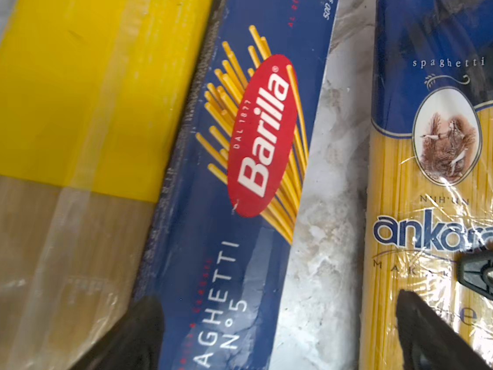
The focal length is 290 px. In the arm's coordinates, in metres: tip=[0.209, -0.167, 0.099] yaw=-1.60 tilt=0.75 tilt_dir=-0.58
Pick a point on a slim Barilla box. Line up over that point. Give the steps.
Slim Barilla box: pixel (212, 270)
Going straight down, the gripper lands at: (233, 269)
Error right in the picture ~ -0.010 m
Error up in the picture ~ 0.001 m
Picture right, in the arm's axes = (cos(yaw), sin(yaw)) = (cos(-1.60), sin(-1.60)) = (-0.029, -1.000)
Picture up, in the arm's axes = (-sin(yaw), cos(yaw)) = (1.000, -0.029)
Move = error right * picture right + error up * picture up = -0.010 * (-0.029, -1.000) + 0.001 * (1.000, -0.029) = (0.001, 0.010) m
New position = tip + move = (0.209, -0.167) + (0.001, 0.010) = (0.210, -0.157) m
Length of the move = sqrt(0.001**2 + 0.010**2) = 0.010 m
Lined up to begin with (within 0.02 m)? 0.010 < 0.02, so yes
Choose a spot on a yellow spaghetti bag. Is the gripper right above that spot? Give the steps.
Yellow spaghetti bag: pixel (442, 105)
Going straight down, the gripper lands at: (233, 269)
Error right in the picture ~ 0.131 m
Error up in the picture ~ 0.087 m
Picture right, in the arm's axes = (cos(yaw), sin(yaw)) = (cos(-1.60), sin(-1.60)) = (-0.029, -1.000)
Picture up, in the arm's axes = (-sin(yaw), cos(yaw)) = (1.000, -0.029)
Move = error right * picture right + error up * picture up = 0.131 * (-0.029, -1.000) + 0.087 * (1.000, -0.029) = (0.083, -0.134) m
New position = tip + move = (0.209, -0.167) + (0.083, -0.134) = (0.292, -0.301) m
Length of the move = sqrt(0.083**2 + (-0.134)**2) = 0.158 m
Lined up (within 0.02 m)? 0.158 >= 0.02, so no
